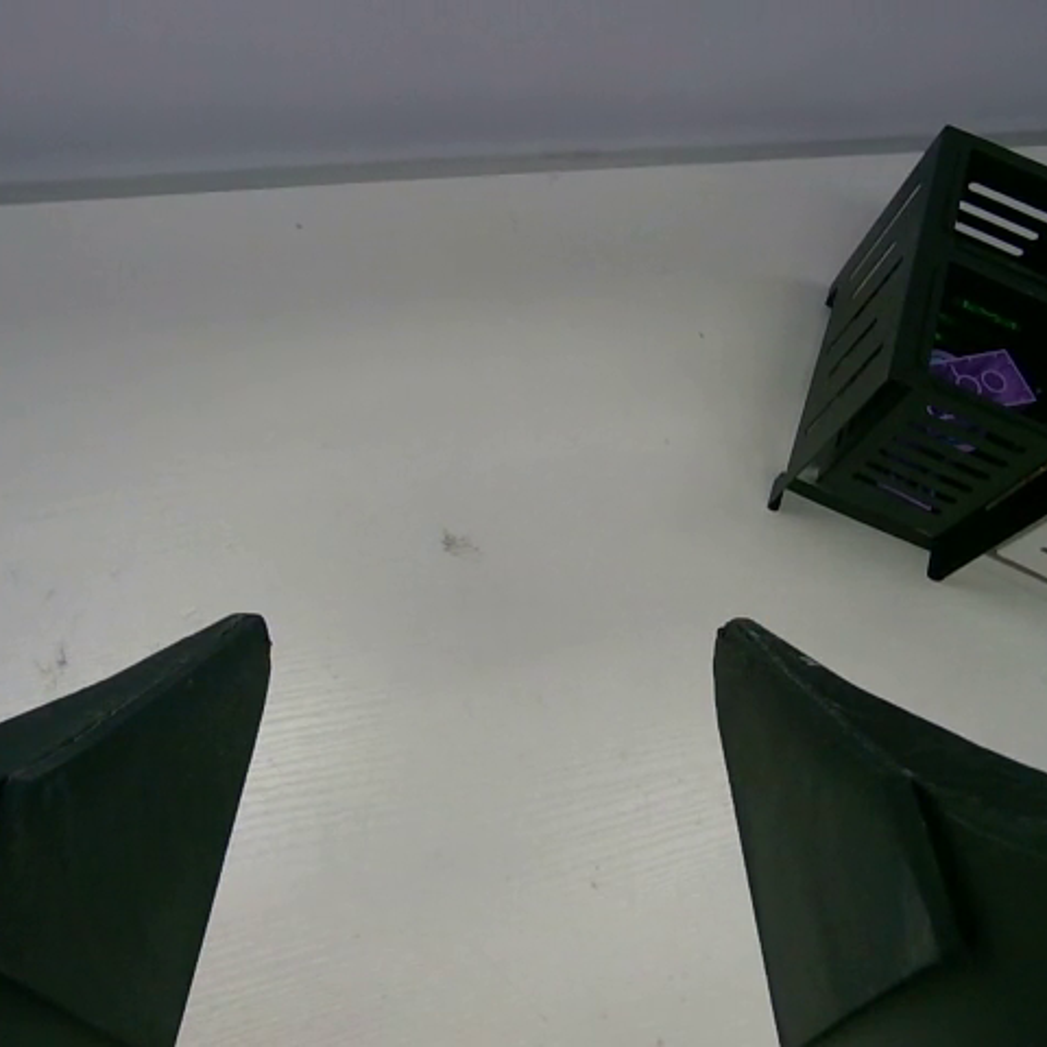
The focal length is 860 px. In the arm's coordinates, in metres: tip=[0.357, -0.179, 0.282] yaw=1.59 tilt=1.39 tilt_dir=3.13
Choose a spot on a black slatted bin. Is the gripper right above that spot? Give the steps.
Black slatted bin: at (958, 398)
Going straight down, the gripper lands at: (398, 854)
Offset right in the picture ≈ 0.223 m
Offset up in the picture ≈ 0.178 m
Picture right, in the arm's axes = (cos(yaw), sin(yaw)) = (cos(1.59), sin(1.59)) = (-0.019, 1.000)
Picture up, in the arm's axes = (-sin(yaw), cos(yaw)) = (-1.000, -0.019)
Move = offset right · picture right + offset up · picture up = 0.223 · (-0.019, 1.000) + 0.178 · (-1.000, -0.019) = (-0.182, 0.220) m
Target = tip + move = (0.357, -0.179) + (-0.182, 0.220) = (0.175, 0.041) m
Distance to move = √((-0.182)² + 0.220²) = 0.286 m
Lined up (within 0.02 m)? 0.286 ≥ 0.02, so no
